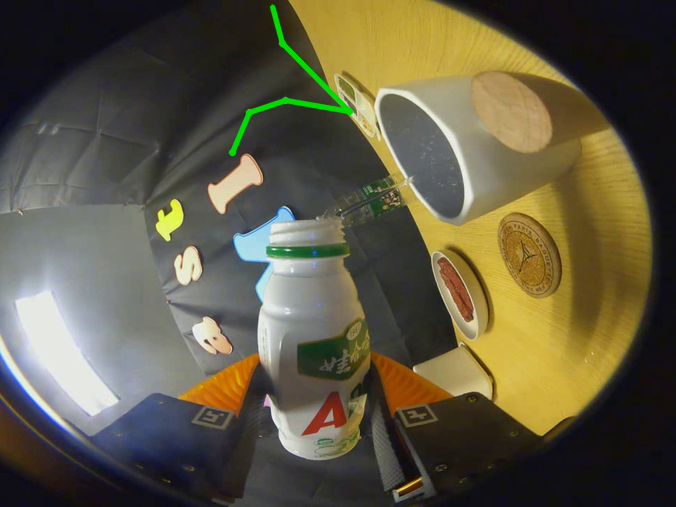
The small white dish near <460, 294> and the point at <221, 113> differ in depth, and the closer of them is the small white dish near <460, 294>.
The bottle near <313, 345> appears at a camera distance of 89 mm.
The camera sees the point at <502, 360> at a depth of 246 mm.
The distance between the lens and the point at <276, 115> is 772 mm.
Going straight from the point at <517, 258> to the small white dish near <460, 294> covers 200 mm.
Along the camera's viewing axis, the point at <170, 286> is 1051 mm out.
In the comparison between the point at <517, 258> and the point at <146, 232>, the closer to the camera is the point at <517, 258>.
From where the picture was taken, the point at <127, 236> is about 1029 mm away.
